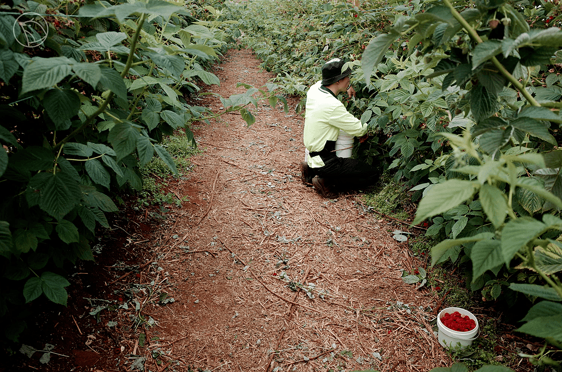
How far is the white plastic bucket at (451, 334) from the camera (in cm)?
209.2
